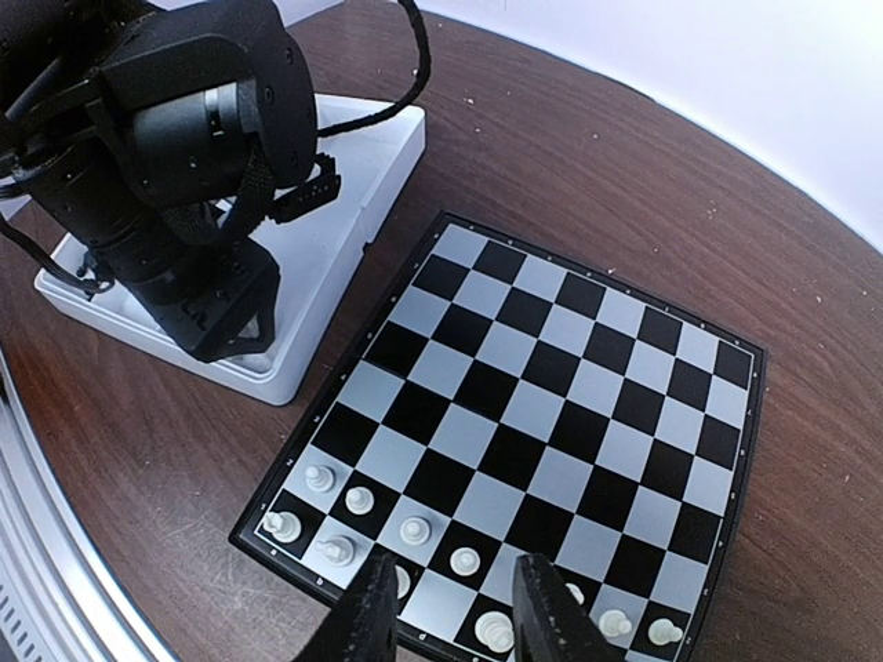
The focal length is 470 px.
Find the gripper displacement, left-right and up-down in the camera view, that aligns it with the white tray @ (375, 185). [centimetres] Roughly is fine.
left: 6 centimetres / up: 5 centimetres

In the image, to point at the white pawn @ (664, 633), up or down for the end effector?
down

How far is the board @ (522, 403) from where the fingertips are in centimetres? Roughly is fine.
19 centimetres

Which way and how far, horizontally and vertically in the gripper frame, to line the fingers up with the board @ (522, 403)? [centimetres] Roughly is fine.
right: 4 centimetres / down: 7 centimetres

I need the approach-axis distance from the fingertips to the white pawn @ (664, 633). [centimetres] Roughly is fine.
6 centimetres

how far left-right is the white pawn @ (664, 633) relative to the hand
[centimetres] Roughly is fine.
right: 12 centimetres

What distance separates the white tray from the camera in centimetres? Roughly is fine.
34 centimetres

